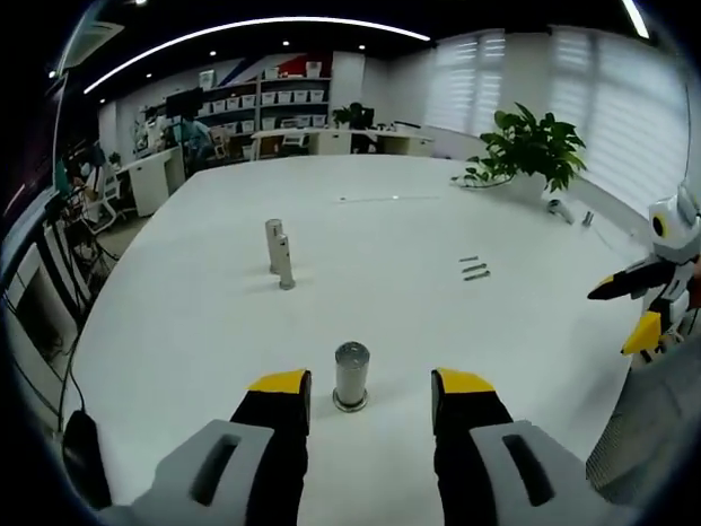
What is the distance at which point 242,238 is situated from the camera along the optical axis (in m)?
0.356

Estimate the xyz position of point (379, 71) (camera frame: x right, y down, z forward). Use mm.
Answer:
(562, -4307, 4073)

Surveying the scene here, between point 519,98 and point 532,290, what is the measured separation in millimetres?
2920

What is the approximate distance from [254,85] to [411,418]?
5.373 meters

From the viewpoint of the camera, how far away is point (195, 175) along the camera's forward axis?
77.1 centimetres

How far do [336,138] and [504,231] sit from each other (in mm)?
2630

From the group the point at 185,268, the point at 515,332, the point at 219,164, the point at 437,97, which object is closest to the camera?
the point at 515,332

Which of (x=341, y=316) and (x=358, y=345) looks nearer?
(x=358, y=345)

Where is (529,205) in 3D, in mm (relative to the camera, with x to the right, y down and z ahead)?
(631, -208, 656)

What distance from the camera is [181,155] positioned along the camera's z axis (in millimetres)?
2645

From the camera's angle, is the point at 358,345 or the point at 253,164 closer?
the point at 358,345

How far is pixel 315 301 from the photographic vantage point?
252 mm

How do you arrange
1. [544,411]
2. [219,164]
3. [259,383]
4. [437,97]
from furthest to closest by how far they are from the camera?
[219,164]
[437,97]
[544,411]
[259,383]

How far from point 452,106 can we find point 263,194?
3.601 meters

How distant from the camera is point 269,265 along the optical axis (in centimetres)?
30.2

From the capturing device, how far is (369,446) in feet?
0.431

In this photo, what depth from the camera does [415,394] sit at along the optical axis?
167 millimetres

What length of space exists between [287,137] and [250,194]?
416.7 cm

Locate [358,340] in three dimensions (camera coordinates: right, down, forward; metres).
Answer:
(0.007, 0.071, 0.213)

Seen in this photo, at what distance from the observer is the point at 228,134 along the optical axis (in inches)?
152.90

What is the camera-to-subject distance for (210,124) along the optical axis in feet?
11.922

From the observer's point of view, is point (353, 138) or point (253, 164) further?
point (353, 138)

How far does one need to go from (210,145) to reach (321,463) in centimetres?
458.3
